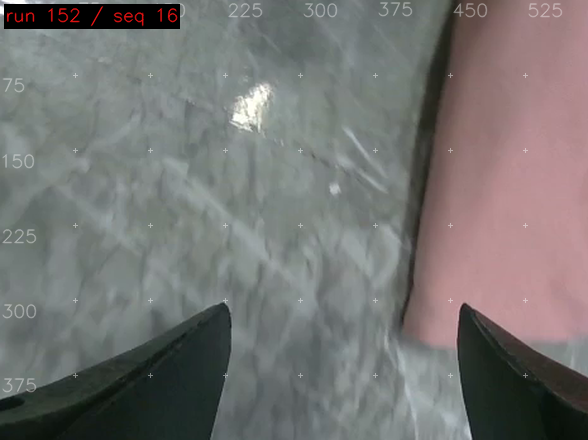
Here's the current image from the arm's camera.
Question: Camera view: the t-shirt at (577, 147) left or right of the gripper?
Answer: Pretty sure it's right.

